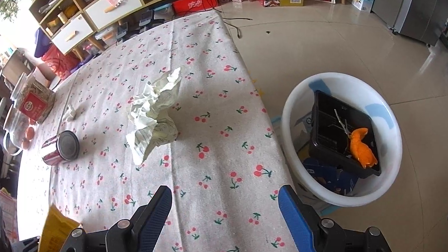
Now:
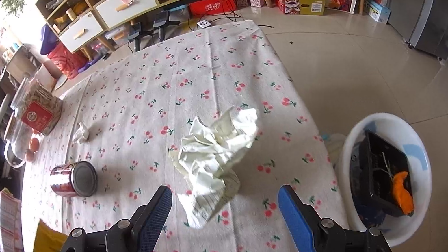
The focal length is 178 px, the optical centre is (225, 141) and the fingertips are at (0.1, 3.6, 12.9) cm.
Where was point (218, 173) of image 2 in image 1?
[150, 113]
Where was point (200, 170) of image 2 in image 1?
[140, 113]
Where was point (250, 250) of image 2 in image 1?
[184, 190]
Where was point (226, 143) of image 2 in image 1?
[158, 92]
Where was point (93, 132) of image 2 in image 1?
[78, 112]
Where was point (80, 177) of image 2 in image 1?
[64, 143]
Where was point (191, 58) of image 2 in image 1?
[157, 45]
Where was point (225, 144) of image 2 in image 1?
[157, 93]
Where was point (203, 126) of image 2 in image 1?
[149, 85]
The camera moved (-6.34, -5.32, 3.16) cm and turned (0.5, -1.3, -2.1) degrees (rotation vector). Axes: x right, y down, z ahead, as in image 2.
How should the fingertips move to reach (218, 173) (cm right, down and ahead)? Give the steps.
Same point in image 1: (150, 113)
Lens distortion: too large to triangulate
Depth ≈ 13.2 cm
Right of the camera = (x - centre x) · depth / focal length = (218 - 225) · 13.2 / 178 = -0.5 cm
Down from the camera = (y - centre y) · depth / focal length = (173 - 141) · 13.2 / 178 = 2.4 cm
Offset = (right, down, depth) - fingertips = (-0.5, 2.4, 13.2) - (0.1, 3.6, 12.9) = (-0.6, -1.2, 0.3) cm
If I closed now, would that point be between the fingertips? maybe
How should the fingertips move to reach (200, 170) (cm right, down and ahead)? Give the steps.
Same point in image 1: (140, 113)
Lens distortion: small
With the camera's turn undone = (140, 113) rotated by (-0.5, 1.3, 2.1) degrees = (146, 112)
Disparity in y = 112 - 170 = -58 px
Pixels from centre = 112 - 141 = -29 px
Depth = (focal length · move down - pixels from centre · move ahead) / disparity = (178 · (-5.32) - (-29) · 3.16) / (-58) = (-946.96 - (-91.64)) / (-58) = -855.32 / (-58) = 14.7 cm
Right of the camera = (x - centre x) · depth / focal length = (200 - 225) · 14.7 / 178 = -2.1 cm
Down from the camera = (y - centre y) · depth / focal length = (170 - 141) · 14.7 / 178 = 2.4 cm
Offset = (right, down, depth) - fingertips = (-2.1, 2.4, 14.7) - (0.1, 3.6, 12.9) = (-2.2, -1.2, 1.8) cm
If I closed now, would that point be between the fingertips? no
